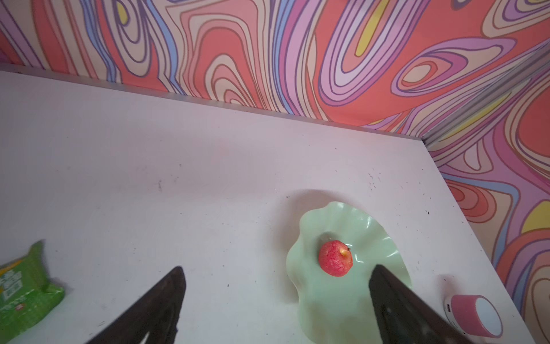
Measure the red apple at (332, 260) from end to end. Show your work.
Physical size ~ 5.8 cm
Endpoints: (323, 270), (347, 246)
Apparent size = sqrt((347 - 323)**2 + (270 - 246)**2) = 34 px
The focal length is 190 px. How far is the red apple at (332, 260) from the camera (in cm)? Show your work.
Depth = focal length * physical size / apparent size = 190 * 5.8 / 34 = 32.4 cm
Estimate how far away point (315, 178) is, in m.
0.46
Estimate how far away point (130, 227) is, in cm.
30.2
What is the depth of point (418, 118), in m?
0.65
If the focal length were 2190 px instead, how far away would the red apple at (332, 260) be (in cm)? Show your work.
Depth = focal length * physical size / apparent size = 2190 * 5.8 / 34 = 373.6 cm
